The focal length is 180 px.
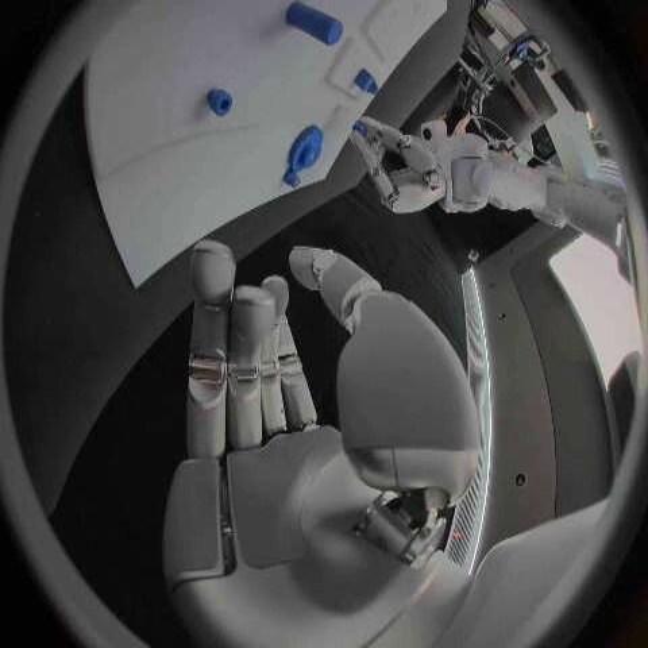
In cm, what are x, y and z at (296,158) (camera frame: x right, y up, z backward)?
(-3.0, 18.0, -20.9)

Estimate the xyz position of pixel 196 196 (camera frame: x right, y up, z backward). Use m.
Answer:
(-0.119, 0.099, -0.136)

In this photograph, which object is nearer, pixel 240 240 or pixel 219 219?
pixel 219 219

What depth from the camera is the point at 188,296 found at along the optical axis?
260 mm

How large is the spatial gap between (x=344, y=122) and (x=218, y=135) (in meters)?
0.238

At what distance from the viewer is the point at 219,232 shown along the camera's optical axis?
220mm

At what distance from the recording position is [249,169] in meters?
0.172

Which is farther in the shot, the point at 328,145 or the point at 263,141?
the point at 328,145

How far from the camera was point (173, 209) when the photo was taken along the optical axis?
122mm

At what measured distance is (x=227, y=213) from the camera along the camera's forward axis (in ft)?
0.657

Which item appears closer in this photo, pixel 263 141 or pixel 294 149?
pixel 263 141

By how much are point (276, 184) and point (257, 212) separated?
0.060 m

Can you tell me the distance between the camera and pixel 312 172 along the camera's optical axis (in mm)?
312

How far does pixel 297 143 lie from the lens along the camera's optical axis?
194 millimetres

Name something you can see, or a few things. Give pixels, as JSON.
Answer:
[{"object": "board", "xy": [176, 149]}]

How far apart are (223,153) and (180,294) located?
0.633 feet

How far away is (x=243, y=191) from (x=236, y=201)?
14 mm

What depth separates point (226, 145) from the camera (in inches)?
4.76
